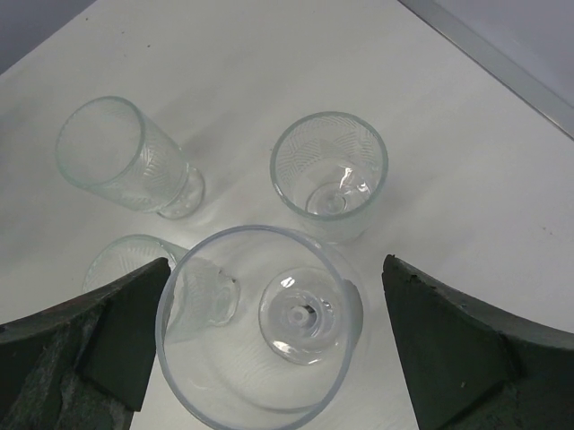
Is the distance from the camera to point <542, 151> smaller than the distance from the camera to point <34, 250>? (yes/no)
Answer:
yes
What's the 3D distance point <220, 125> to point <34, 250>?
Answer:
0.226 metres
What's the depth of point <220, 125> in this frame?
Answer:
0.348 metres
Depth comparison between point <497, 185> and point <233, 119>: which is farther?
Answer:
point <233, 119>
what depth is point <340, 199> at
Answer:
0.306 metres
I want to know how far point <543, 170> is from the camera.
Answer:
0.284 metres
